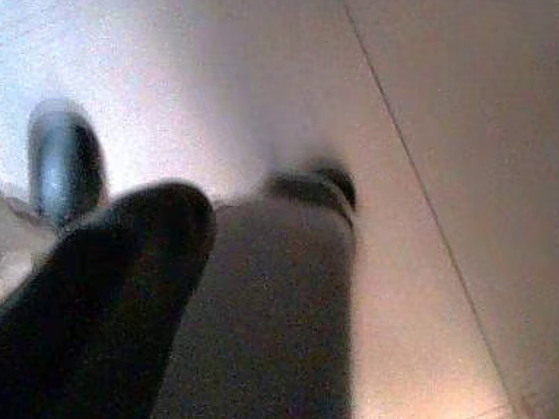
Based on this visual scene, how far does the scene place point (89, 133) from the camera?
60.3 cm

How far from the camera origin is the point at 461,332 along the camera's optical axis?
0.606 meters

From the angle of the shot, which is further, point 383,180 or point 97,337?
point 383,180

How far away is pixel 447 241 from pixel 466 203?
4.3 cm

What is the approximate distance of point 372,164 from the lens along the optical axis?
57.5 centimetres

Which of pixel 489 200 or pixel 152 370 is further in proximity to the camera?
pixel 489 200

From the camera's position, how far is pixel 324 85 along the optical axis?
56.2cm

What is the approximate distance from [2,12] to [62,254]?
59.7 cm

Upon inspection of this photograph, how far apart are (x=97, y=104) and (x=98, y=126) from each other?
0.85 inches

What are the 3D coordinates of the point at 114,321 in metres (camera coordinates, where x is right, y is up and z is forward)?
(-0.019, -0.013, 0.071)

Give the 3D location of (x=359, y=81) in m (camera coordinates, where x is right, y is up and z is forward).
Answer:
(0.077, 0.124, 0.557)

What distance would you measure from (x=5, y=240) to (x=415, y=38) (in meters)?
0.380

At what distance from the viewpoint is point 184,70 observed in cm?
57.7

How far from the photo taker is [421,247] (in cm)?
58.9

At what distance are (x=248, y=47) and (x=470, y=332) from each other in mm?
364

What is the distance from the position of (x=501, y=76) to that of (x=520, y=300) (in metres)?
0.228

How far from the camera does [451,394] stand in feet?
2.042

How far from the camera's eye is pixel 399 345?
615 mm

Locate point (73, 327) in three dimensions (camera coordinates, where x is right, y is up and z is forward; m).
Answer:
(-0.022, -0.012, 0.067)

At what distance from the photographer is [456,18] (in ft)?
1.747
